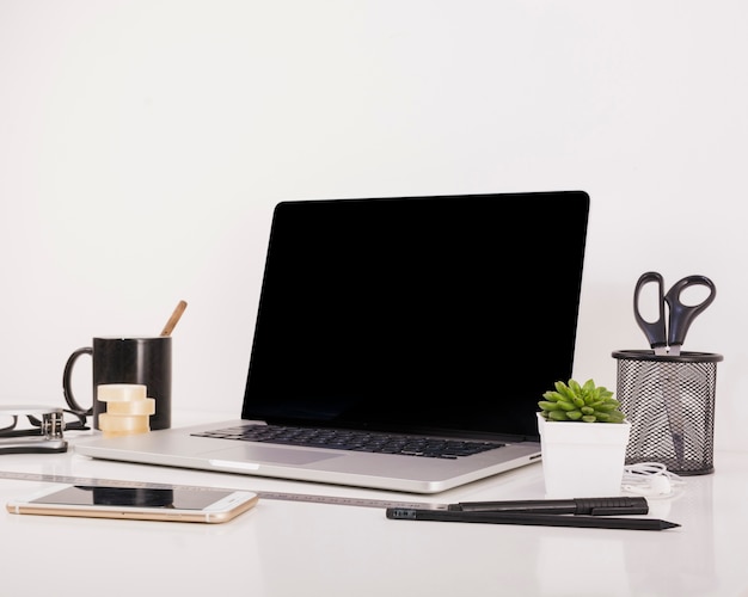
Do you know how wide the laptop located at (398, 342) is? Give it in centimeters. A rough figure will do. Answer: 26 centimeters
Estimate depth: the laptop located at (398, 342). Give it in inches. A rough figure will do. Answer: 50 inches
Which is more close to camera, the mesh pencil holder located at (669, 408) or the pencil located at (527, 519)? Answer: the pencil
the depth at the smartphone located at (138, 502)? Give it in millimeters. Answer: 953 millimeters
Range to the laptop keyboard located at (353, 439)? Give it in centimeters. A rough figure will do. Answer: 118 centimeters
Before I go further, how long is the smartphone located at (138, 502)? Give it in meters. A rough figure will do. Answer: 0.16 meters
